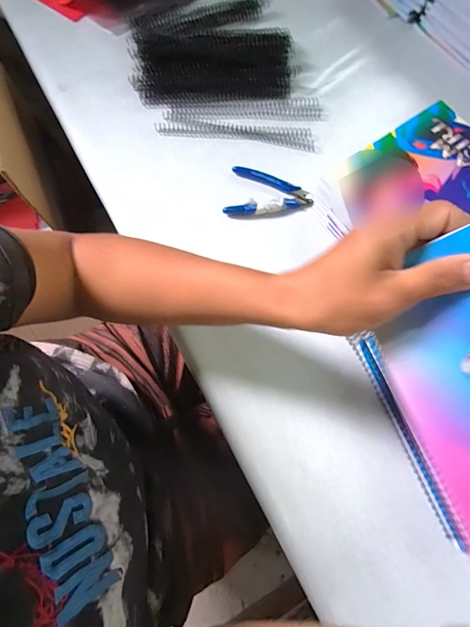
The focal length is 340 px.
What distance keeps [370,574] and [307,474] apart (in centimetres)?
9.4

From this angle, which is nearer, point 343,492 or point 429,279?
point 429,279

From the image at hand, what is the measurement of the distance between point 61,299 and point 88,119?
33.2 centimetres

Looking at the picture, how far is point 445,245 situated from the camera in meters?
0.190

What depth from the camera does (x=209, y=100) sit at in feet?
1.528

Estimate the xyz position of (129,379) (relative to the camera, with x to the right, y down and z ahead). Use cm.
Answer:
(-13.6, 8.3, 45.6)

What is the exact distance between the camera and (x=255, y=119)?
1.506 feet

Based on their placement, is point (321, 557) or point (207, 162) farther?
point (207, 162)

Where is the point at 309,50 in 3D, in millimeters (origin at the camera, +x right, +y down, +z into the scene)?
(118, -418, 503)

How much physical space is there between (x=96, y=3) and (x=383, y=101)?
47.3cm

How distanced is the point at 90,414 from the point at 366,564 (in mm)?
280

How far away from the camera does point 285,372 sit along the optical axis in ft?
1.212

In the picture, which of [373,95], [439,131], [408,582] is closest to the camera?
[408,582]

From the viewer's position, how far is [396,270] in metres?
0.190

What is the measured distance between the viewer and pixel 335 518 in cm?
33.6

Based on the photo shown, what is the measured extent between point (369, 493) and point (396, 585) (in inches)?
2.81

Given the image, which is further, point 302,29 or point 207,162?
point 302,29

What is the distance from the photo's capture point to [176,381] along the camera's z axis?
513 mm

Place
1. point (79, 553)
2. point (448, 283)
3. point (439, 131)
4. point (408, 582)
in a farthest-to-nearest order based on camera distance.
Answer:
point (439, 131) > point (408, 582) > point (79, 553) > point (448, 283)

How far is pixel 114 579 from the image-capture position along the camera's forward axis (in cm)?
23.9

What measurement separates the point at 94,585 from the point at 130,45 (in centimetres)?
60.5

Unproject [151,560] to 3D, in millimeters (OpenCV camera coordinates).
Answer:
(-87, 256, 386)

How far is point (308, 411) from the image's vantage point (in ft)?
1.172
